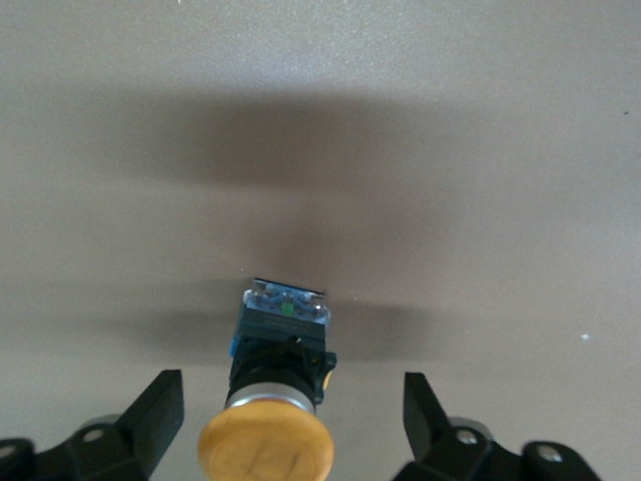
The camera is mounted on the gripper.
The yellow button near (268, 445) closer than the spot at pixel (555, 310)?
Yes.

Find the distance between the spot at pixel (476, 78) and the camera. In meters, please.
0.144

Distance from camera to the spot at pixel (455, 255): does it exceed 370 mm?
No.

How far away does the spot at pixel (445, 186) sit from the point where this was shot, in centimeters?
15.9

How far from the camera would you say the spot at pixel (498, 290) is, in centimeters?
17.8

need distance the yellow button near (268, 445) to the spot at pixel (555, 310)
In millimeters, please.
151

